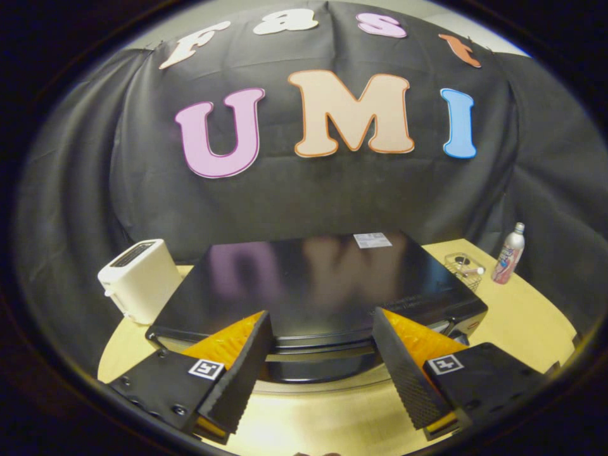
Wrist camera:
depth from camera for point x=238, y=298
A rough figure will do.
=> 18 centimeters
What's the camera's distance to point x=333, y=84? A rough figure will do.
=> 43 centimeters
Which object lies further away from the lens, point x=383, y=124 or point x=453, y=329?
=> point x=383, y=124
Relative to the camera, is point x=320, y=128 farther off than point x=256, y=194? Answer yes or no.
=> no
